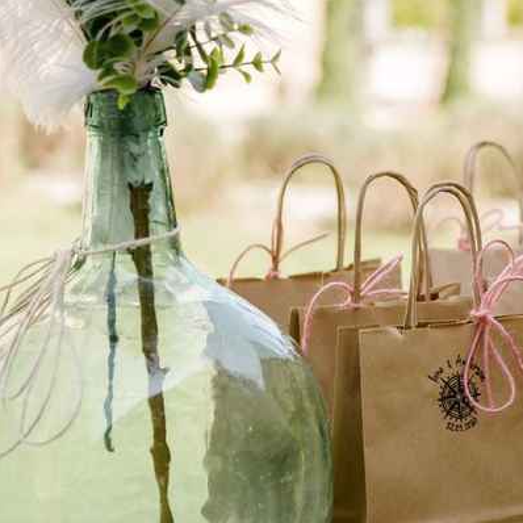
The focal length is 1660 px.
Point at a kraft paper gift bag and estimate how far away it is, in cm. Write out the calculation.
Position in the image: (362, 300)
Edges: (314, 371), (417, 192)
Size in pixels = √((417 - 314)² + (371 - 192)²) = 207 px
Physical size ≈ 19.5 cm
Distance = focal length · physical size / size in pixels = 1660 · 19.5 / 207 = 156.4 cm
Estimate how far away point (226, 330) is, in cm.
132.7
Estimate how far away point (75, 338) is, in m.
1.284
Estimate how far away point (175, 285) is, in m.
1.324
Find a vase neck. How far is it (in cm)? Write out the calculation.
Position in the image: (126, 171)
Edges: (128, 241), (132, 97)
Size in pixels = √((132 - 128)² + (241 - 97)²) = 144 px
Physical size ≈ 11.3 cm
Distance = focal length · physical size / size in pixels = 1660 · 11.3 / 144 = 130.3 cm
